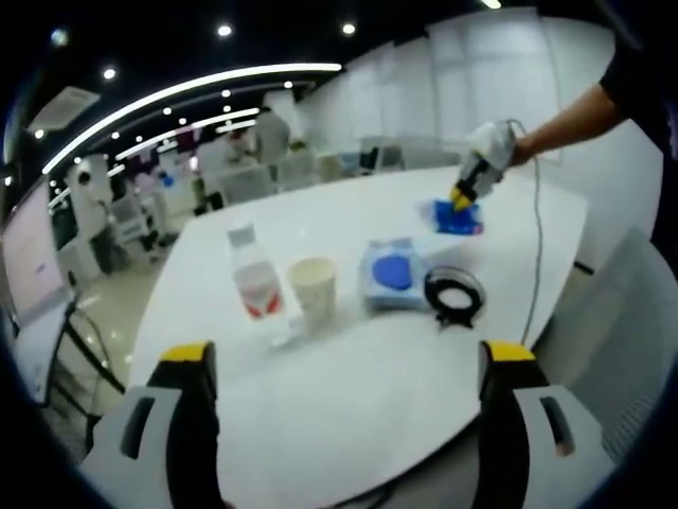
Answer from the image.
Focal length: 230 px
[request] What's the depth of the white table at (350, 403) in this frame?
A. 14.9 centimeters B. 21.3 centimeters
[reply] B
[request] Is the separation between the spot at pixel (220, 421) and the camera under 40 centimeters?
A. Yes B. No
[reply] A
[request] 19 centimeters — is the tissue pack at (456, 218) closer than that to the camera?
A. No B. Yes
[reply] A
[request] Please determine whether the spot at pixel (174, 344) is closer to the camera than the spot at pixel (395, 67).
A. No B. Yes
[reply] B
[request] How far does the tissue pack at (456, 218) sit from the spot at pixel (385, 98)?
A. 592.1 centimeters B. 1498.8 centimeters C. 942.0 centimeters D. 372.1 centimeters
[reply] D
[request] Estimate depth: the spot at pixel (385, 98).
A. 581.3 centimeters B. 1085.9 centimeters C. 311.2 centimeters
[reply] C
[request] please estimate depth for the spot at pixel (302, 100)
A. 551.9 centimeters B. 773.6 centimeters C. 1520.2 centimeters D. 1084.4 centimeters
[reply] A
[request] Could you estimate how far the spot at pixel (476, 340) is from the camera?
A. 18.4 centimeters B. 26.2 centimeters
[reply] B
